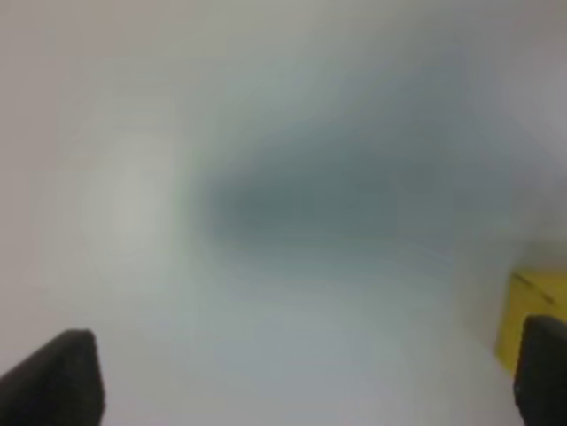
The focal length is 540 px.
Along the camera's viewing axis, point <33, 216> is 194 mm out.
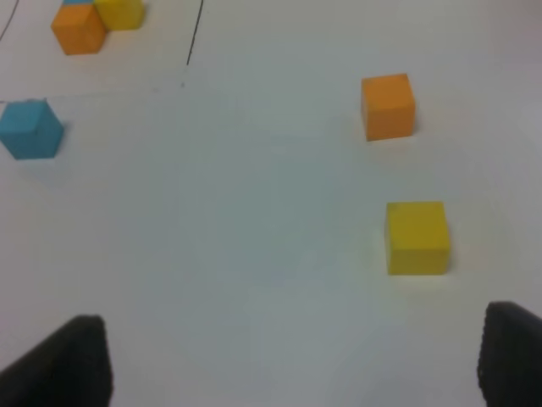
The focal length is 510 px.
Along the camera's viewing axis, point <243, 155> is 447 mm out.
